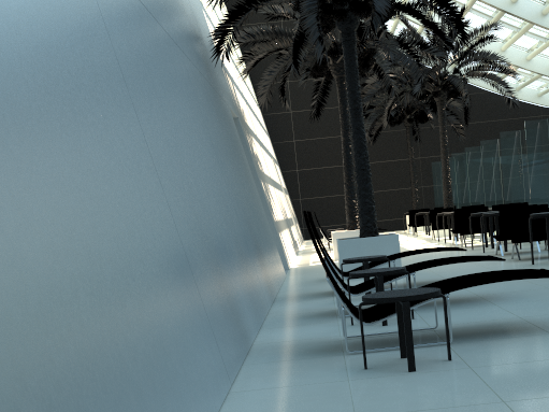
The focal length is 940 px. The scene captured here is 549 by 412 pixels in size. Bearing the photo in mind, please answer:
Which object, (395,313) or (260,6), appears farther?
(260,6)

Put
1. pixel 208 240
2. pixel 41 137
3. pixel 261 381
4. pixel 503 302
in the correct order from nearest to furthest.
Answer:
pixel 41 137
pixel 261 381
pixel 208 240
pixel 503 302

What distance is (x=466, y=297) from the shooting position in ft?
34.5

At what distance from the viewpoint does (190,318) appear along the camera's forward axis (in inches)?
225

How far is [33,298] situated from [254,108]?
1166 inches

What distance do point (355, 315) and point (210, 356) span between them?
1.67 m

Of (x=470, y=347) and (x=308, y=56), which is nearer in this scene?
(x=470, y=347)

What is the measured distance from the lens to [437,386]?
559cm

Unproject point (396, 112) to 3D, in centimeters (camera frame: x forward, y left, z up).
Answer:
(3662, -474, 356)

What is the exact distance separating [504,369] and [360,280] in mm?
8850

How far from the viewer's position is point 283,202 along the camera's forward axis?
29.6 meters

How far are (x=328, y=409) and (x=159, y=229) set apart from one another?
1494mm

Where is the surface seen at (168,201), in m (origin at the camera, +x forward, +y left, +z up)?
(6.47, 0.72, 0.02)

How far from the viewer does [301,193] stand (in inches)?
1591

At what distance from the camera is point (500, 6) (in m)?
27.5

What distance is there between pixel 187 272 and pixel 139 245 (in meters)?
1.29

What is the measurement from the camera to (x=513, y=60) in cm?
3349

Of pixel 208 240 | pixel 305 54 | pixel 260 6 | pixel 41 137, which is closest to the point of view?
pixel 41 137

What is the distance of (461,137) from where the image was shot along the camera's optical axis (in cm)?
3663

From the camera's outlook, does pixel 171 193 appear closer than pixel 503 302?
Yes

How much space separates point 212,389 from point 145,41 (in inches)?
149

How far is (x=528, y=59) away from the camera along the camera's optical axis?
33387 millimetres

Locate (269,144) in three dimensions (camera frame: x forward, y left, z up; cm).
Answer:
(3580, 18, 224)
